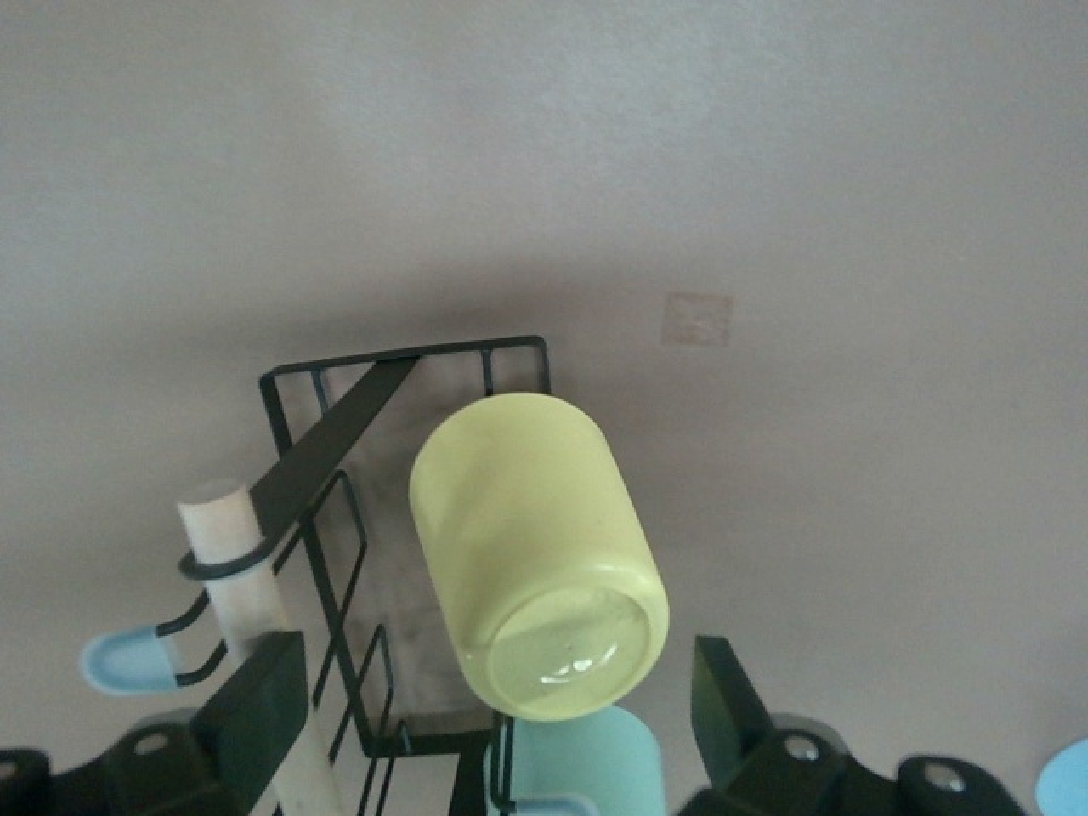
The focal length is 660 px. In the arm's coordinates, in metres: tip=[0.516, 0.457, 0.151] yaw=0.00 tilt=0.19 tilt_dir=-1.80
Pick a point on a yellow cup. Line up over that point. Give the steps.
Yellow cup: pixel (536, 551)
Spot straight below the gripper: (507, 629)
Error right in the image ~ 0.007 m
Error up in the image ~ 0.018 m
Image right, in the arm's axes = (cos(yaw), sin(yaw)) = (cos(0.00), sin(0.00)) = (1.000, 0.000)
Image up, in the arm's axes = (-sin(yaw), cos(yaw)) = (0.000, 1.000)
Move = error right * image right + error up * image up = 0.007 * (1.000, 0.000) + 0.018 * (0.000, 1.000) = (0.007, 0.018) m
Target = tip + move = (0.516, 0.457) + (0.007, 0.018) = (0.523, 0.475) m
Distance to move = sqrt(0.007**2 + 0.018**2) = 0.019 m
Already lined up (within 0.02 m)? 0.019 < 0.02, so yes
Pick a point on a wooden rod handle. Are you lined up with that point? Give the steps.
Wooden rod handle: pixel (249, 606)
Spot straight below the gripper: (507, 629)
Error right in the image ~ -0.052 m
Error up in the image ~ 0.025 m
Image right, in the arm's axes = (cos(yaw), sin(yaw)) = (cos(0.00), sin(0.00)) = (1.000, 0.000)
Image up, in the arm's axes = (-sin(yaw), cos(yaw)) = (0.000, 1.000)
Move = error right * image right + error up * image up = -0.052 * (1.000, 0.000) + 0.025 * (0.000, 1.000) = (-0.052, 0.025) m
Target = tip + move = (0.516, 0.457) + (-0.052, 0.025) = (0.464, 0.482) m
Distance to move = sqrt((-0.052)**2 + 0.025**2) = 0.058 m
Lined up (within 0.02 m)? 0.058 >= 0.02, so no
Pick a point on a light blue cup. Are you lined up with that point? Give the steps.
Light blue cup: pixel (578, 767)
Spot straight below the gripper: (507, 629)
Error right in the image ~ 0.019 m
Error up in the image ~ -0.091 m
Image right, in the arm's axes = (cos(yaw), sin(yaw)) = (cos(0.00), sin(0.00)) = (1.000, 0.000)
Image up, in the arm's axes = (-sin(yaw), cos(yaw)) = (0.000, 1.000)
Move = error right * image right + error up * image up = 0.019 * (1.000, 0.000) + (-0.091) * (0.000, 1.000) = (0.019, -0.091) m
Target = tip + move = (0.516, 0.457) + (0.019, -0.091) = (0.535, 0.366) m
Distance to move = sqrt(0.019**2 + (-0.091)**2) = 0.093 m
Lined up (within 0.02 m)? 0.093 >= 0.02, so no
